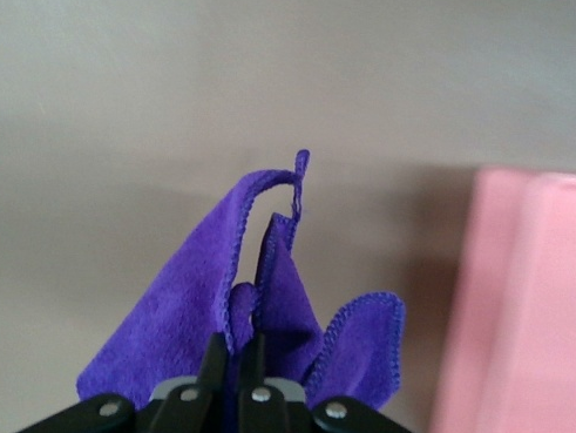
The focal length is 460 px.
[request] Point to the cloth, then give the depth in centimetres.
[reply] x=256, y=288, 18.1 cm
